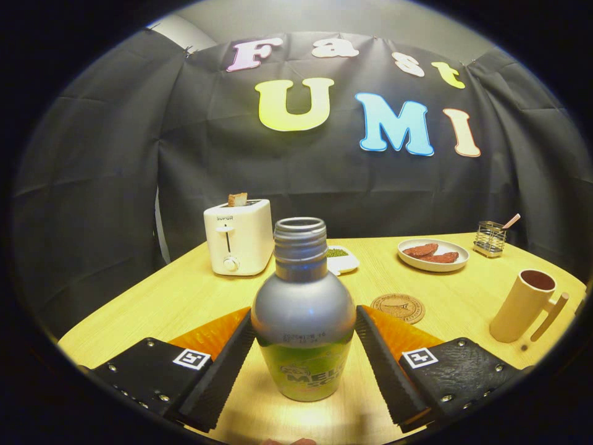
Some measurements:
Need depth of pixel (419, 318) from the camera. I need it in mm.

The distance between the lens and pixel (419, 318) is 222 millimeters.

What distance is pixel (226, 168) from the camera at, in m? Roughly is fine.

Pixel (226, 168) lies at roughly 0.70 meters from the camera.

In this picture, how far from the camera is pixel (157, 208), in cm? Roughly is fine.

Relative to the camera, pixel (157, 208) sits at a depth of 73 centimeters.

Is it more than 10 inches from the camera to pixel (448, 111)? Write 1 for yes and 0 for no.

1

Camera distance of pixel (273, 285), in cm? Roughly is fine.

The distance from the camera to pixel (273, 285) is 11 centimeters.

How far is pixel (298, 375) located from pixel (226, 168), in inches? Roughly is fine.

The estimated distance from pixel (226, 168) to pixel (298, 375) is 29 inches.

